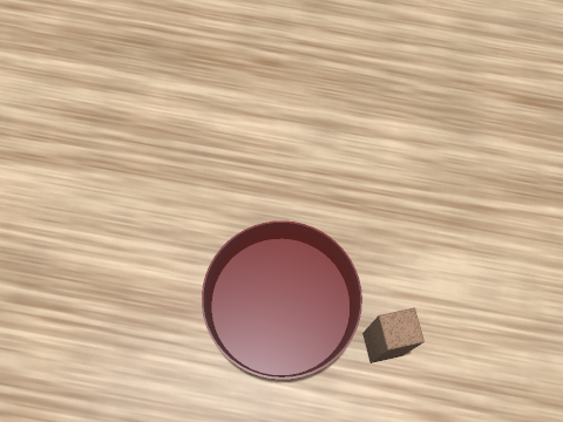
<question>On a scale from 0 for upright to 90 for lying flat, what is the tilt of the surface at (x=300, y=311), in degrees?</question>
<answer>90</answer>
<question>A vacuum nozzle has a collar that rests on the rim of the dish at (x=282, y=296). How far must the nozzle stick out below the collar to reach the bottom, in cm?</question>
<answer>3</answer>
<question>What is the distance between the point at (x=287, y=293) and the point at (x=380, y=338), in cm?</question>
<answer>9</answer>
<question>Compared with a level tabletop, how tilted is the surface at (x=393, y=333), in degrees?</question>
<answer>0</answer>
